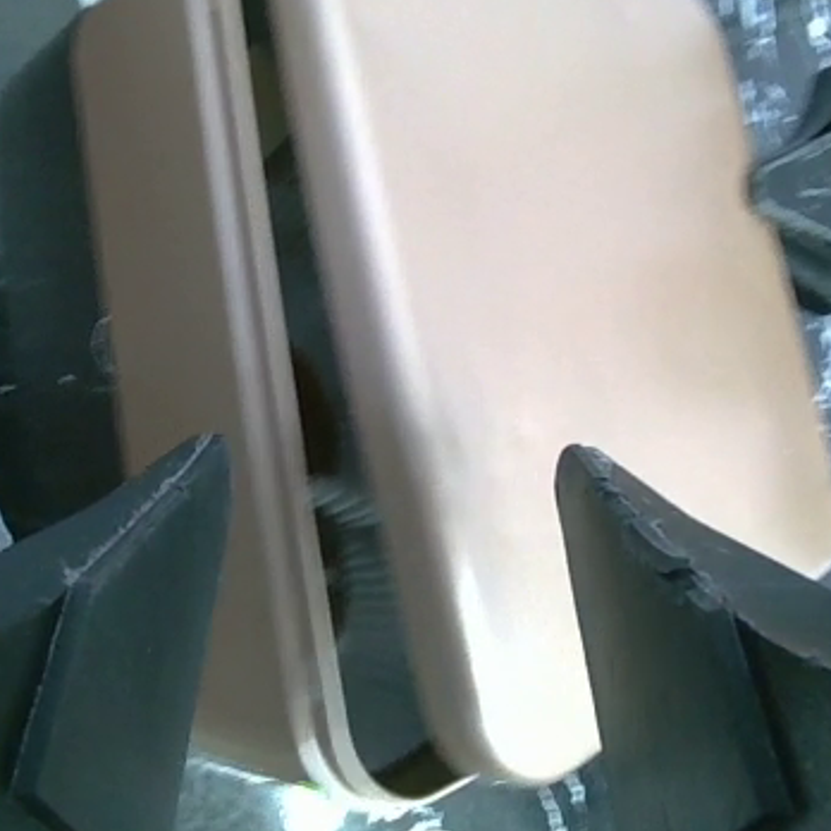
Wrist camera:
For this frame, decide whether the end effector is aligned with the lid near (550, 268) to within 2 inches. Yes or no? Yes
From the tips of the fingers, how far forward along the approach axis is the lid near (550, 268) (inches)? 2.3 inches
